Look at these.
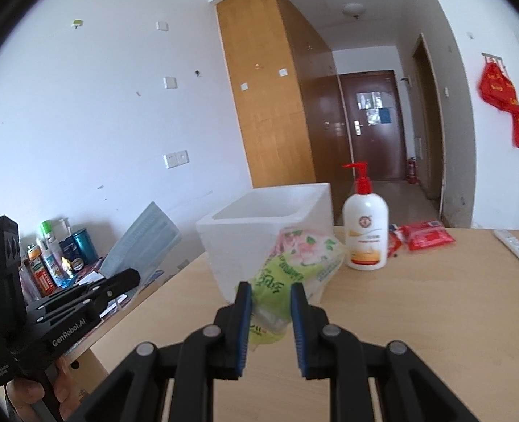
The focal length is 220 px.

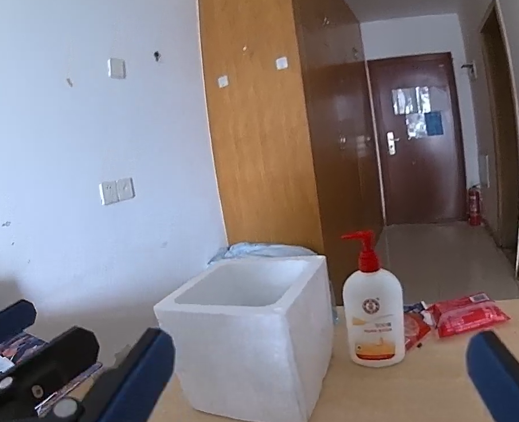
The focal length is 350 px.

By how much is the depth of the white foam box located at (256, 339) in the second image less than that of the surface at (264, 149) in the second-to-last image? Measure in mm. 1481 millimetres
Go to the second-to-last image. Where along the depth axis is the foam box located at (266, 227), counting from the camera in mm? 273 millimetres
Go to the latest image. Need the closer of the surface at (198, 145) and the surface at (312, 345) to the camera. the surface at (312, 345)
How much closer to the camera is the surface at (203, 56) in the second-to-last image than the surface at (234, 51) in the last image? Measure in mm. 424 millimetres
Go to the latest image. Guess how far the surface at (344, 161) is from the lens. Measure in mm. 2419 millimetres
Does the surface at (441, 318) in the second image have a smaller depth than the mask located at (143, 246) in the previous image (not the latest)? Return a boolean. false
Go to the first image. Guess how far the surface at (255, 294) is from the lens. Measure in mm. 123 millimetres
